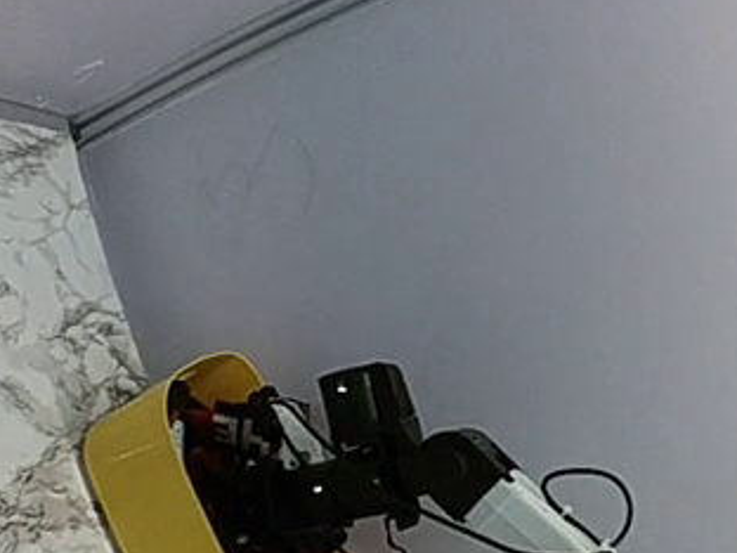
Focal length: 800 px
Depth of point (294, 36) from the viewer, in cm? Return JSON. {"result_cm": 86.1}
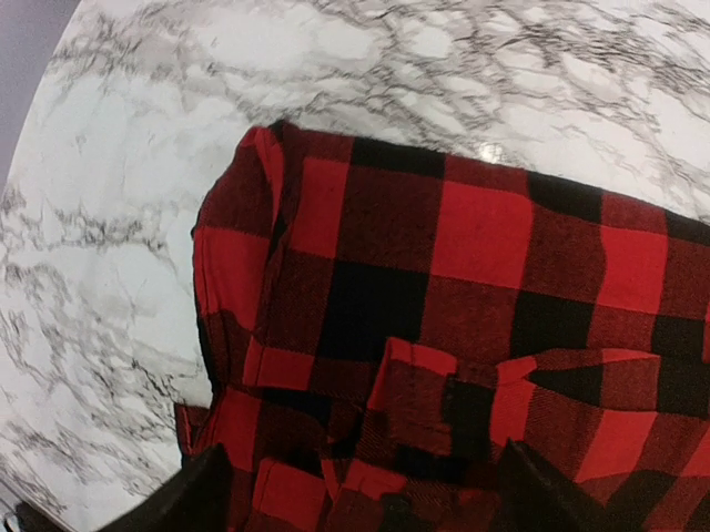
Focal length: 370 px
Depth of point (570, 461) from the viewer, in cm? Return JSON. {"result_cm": 12.7}
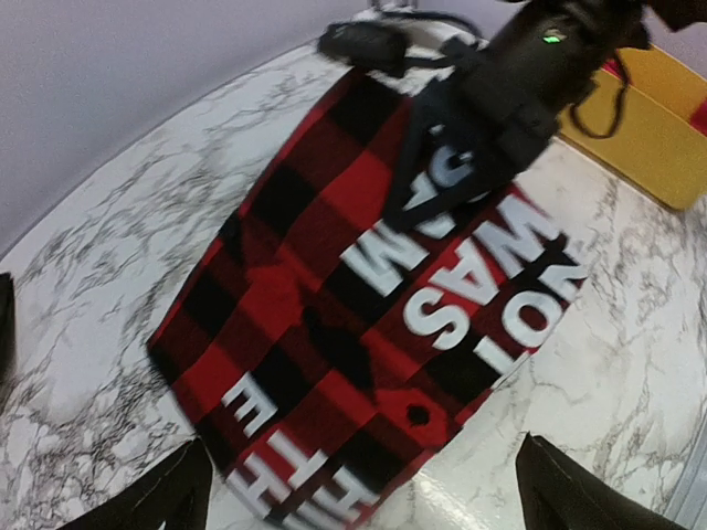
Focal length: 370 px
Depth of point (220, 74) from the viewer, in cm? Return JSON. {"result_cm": 47.4}
